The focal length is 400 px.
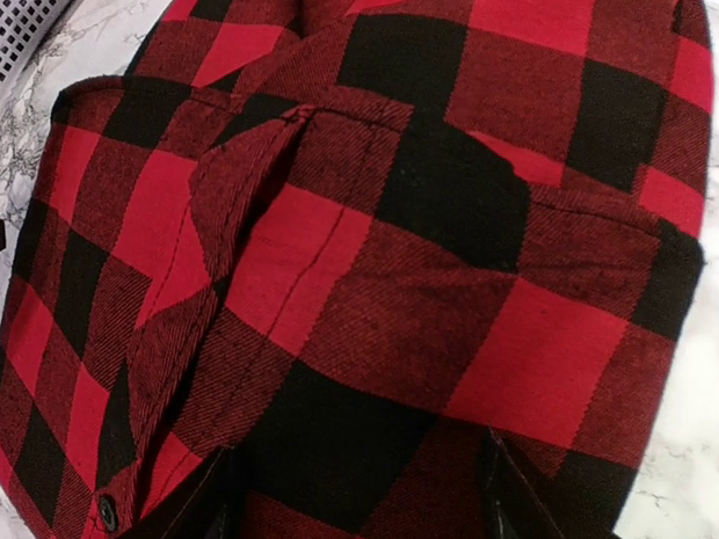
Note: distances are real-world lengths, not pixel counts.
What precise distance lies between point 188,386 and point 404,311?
0.061 metres

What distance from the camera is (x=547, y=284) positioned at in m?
0.090

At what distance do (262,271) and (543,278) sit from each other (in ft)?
0.230

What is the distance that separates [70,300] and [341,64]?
0.131m

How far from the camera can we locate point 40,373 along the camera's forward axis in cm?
12.7

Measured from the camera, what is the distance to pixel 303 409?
0.292 feet

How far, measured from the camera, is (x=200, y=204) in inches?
4.16

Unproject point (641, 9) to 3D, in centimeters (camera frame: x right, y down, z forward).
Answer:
(10.2, -9.2, 9.7)

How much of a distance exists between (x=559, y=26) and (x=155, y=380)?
0.166m

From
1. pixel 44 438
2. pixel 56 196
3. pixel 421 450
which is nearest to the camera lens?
pixel 421 450

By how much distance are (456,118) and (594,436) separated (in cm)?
9.3

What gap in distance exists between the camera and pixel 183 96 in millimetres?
122

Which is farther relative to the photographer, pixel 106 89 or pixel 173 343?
pixel 106 89

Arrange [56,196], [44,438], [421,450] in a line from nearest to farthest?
[421,450], [44,438], [56,196]

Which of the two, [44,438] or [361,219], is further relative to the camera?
[44,438]

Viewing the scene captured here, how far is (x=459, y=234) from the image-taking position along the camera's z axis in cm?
9.2

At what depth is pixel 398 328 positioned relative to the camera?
0.289ft

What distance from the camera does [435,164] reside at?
0.094m

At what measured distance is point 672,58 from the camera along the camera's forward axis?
96 mm

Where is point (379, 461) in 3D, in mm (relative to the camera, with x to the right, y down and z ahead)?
(5, 45, 86)

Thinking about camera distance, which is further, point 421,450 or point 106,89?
point 106,89

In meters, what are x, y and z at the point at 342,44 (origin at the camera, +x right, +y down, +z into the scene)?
(-0.005, -0.076, 0.120)

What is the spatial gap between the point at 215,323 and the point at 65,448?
8.8cm
